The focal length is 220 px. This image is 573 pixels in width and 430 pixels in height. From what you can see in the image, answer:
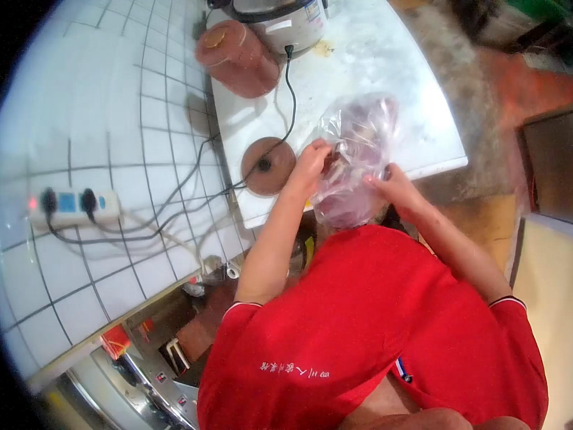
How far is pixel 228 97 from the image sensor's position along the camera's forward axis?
59.9cm

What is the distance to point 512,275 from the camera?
1225mm

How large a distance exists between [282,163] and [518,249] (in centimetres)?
213.8

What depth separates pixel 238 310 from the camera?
0.33 metres

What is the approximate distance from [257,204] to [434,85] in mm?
603

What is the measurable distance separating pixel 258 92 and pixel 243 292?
529 mm

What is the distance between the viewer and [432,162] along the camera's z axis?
453 mm

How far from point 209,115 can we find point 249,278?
1.982ft

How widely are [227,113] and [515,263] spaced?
2.47 metres

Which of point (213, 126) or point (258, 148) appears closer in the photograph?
point (258, 148)

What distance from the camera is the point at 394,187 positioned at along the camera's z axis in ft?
1.26

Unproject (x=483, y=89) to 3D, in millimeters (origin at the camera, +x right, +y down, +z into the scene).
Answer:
(1439, -1001, 959)

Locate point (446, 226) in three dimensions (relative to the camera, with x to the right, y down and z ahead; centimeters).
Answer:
(28.9, 2.0, 32.7)

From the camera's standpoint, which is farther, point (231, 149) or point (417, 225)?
point (231, 149)

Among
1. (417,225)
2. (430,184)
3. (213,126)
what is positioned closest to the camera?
(417,225)

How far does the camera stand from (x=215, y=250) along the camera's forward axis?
1.936ft

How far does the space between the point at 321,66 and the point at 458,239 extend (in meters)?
0.56

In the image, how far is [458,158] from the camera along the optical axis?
1.422 feet

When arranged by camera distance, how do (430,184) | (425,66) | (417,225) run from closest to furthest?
(417,225), (425,66), (430,184)

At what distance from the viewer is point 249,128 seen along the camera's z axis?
600mm

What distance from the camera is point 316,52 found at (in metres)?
0.51

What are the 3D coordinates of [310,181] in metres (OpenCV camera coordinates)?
(0.047, -0.066, 0.431)

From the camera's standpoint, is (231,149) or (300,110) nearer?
(300,110)
